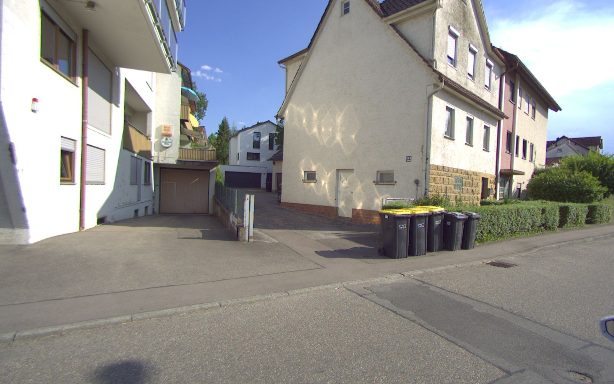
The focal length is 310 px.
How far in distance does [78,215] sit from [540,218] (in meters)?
15.5

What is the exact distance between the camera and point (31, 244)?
6.58 metres

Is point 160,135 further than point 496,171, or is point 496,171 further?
point 160,135

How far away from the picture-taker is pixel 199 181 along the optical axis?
22706 millimetres

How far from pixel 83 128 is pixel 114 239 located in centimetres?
405

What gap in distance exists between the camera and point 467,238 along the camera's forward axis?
818 centimetres

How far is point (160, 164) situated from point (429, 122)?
59.0 ft

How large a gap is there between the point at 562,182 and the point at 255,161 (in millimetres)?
36972

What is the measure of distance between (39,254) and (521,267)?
31.4 feet

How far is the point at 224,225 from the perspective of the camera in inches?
442

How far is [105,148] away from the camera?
1145 cm

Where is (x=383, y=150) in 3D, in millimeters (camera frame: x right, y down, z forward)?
(2902, -1635, 12280)

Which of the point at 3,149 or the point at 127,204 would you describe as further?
the point at 127,204

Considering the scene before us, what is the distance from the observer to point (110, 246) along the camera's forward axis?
6.87 meters

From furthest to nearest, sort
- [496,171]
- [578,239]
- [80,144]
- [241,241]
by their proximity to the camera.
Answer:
[496,171], [578,239], [80,144], [241,241]

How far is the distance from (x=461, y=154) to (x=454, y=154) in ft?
2.67

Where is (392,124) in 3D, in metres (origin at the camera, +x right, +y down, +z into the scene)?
(3.18, -2.55, 11.99)

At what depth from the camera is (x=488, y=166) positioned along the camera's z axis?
15.6 m

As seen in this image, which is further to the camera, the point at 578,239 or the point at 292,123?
the point at 292,123

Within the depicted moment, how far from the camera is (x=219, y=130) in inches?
3094

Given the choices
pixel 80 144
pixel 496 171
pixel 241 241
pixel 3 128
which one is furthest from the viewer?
pixel 496 171

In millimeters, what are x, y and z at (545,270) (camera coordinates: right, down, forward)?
(4697, 1454, 6272)

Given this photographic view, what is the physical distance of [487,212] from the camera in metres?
9.61
